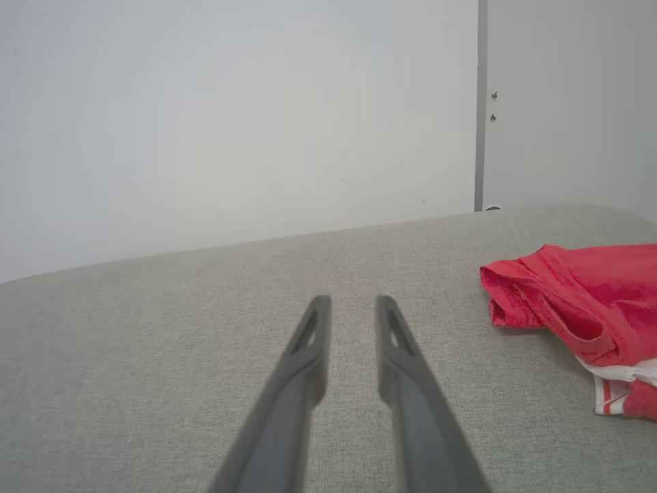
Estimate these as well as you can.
Operator: Give the 3D distance separating pixel 522,150 and pixel 417,22. (Unit: inches) Round it.
Robot: 12 inches
Operator: Tell me if pixel 522,150 is beyond 20 inches from the camera.
Robot: yes
Operator: Along the viewing direction, how far away is pixel 79,211? (Unit: inches) Round it.
Robot: 29 inches
Operator: Which would the camera see as farther away: pixel 510,428 or pixel 158,346?
Robot: pixel 158,346
Operator: depth from camera for pixel 417,22
(Unit: inches) Round it.
Robot: 20 inches
Operator: Please identify which of pixel 569,57 and pixel 577,432 is nearest the camera.
Robot: pixel 577,432
